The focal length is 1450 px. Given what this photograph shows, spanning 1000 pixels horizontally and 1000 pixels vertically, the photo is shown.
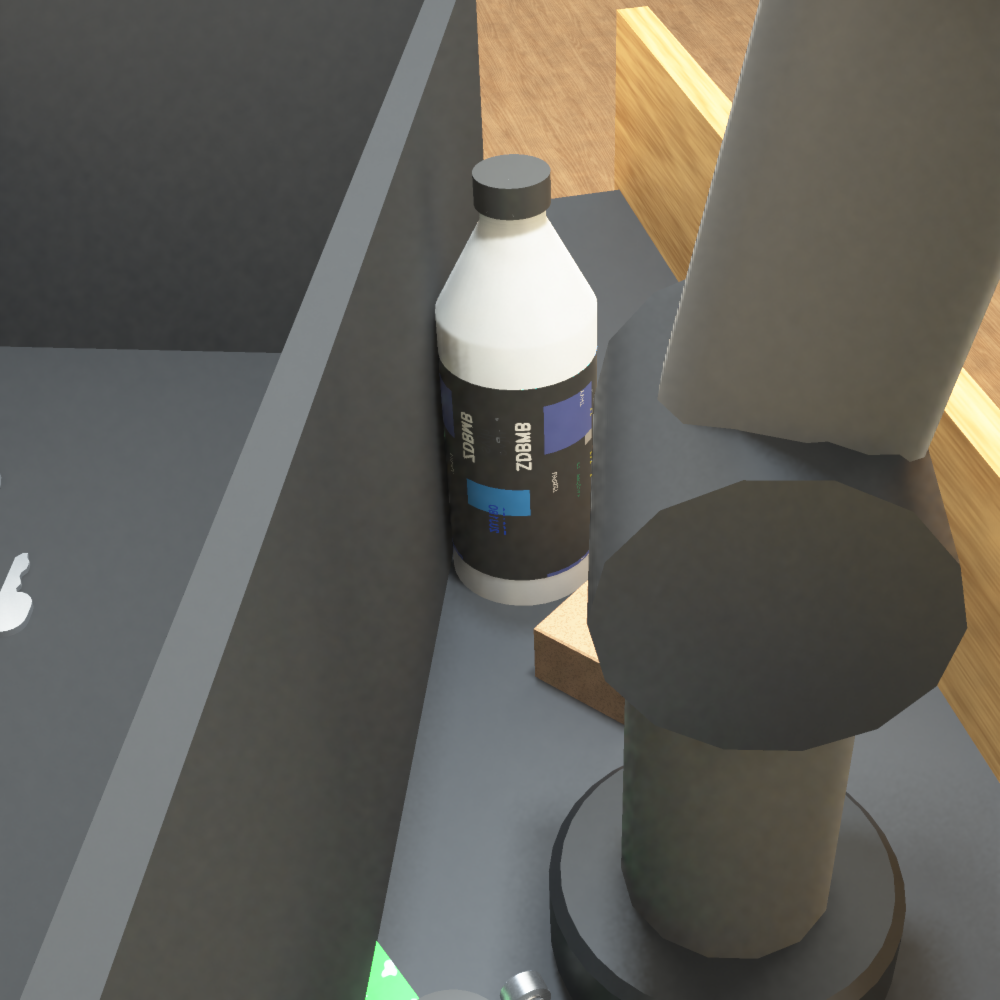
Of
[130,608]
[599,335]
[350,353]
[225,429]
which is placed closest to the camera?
[350,353]

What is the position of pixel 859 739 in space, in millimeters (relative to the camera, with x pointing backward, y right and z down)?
(-576, 143, 95)

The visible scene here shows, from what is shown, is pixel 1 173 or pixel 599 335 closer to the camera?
pixel 1 173

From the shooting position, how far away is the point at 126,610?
0.65 m

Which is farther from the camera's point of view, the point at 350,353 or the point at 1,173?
the point at 1,173

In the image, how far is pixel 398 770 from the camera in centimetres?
54.4

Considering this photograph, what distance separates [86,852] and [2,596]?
16.16 inches

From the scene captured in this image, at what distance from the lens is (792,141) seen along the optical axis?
30.0cm

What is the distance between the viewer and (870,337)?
316 millimetres

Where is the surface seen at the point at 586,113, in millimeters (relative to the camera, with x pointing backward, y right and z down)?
(-2924, 175, -781)

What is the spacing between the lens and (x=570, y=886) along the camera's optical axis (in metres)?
0.48

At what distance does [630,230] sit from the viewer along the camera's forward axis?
918 millimetres

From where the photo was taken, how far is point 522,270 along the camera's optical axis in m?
0.56

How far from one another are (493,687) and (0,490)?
28.5 cm

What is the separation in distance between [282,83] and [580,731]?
35.4cm

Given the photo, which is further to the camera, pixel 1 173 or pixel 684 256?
pixel 684 256

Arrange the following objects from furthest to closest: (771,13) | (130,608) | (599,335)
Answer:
(599,335) > (130,608) > (771,13)

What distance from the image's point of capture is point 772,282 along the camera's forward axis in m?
0.32

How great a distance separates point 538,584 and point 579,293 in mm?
137

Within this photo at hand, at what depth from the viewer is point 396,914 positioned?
0.52m

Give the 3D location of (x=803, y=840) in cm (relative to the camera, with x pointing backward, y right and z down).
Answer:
(-43.0, 9.0, 10.1)

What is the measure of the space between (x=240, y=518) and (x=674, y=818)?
166 mm

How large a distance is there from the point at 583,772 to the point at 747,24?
9.848ft
